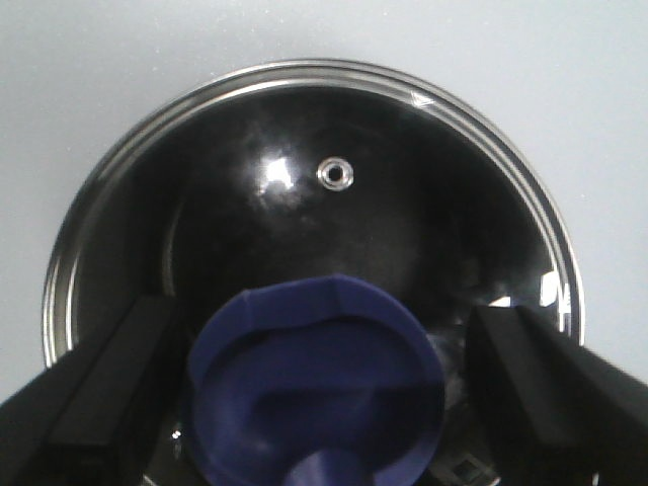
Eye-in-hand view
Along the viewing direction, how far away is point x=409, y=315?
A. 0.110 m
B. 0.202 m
A
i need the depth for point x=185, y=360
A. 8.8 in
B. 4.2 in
B
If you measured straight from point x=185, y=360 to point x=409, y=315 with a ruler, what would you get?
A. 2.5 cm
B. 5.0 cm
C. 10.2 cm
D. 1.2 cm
B
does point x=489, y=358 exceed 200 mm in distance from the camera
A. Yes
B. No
B
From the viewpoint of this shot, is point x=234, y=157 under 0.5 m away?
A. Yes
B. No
A
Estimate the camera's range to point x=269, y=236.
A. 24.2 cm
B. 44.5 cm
A
